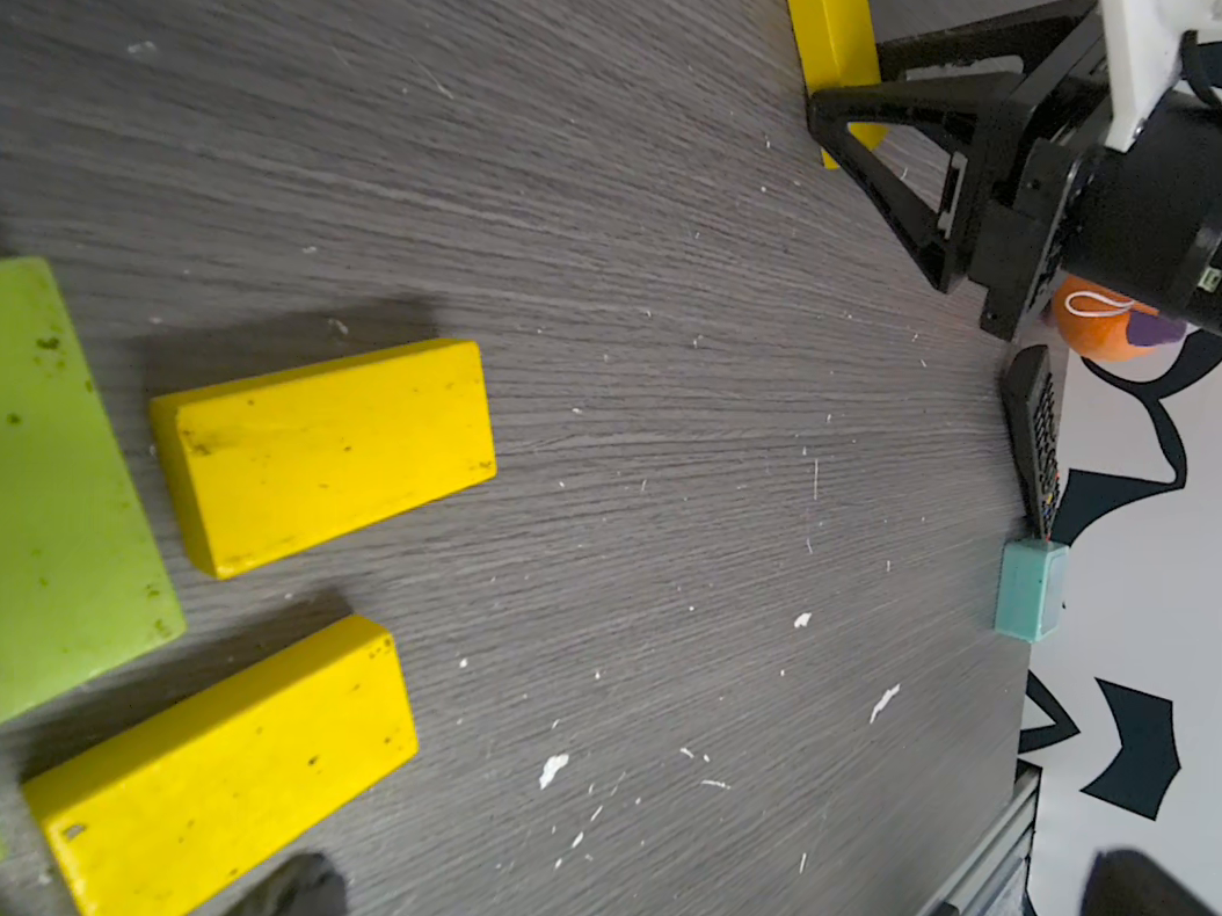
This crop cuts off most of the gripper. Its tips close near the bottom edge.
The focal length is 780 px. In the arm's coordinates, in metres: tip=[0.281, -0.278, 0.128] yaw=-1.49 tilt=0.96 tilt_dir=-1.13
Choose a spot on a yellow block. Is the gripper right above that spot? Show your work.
Yellow block: pixel (204, 789)
Spot straight below the gripper: (309, 687)
Gap right in the picture ≈ -0.019 m
Gap up in the picture ≈ -0.012 m
Picture right, in the arm's axes = (cos(yaw), sin(yaw)) = (cos(-1.49), sin(-1.49)) = (0.081, -0.997)
Picture up, in the arm's axes = (-sin(yaw), cos(yaw)) = (0.997, 0.081)
Move = gap right × picture right + gap up × picture up = -0.019 × (0.081, -0.997) + (-0.012) × (0.997, 0.081) = (-0.014, 0.018) m
Target = tip + move = (0.281, -0.278) + (-0.014, 0.018) = (0.267, -0.260) m
Distance to move = √((-0.014)² + 0.018²) = 0.023 m
Lined up (within 0.02 m)? 0.023 ≥ 0.02, so no
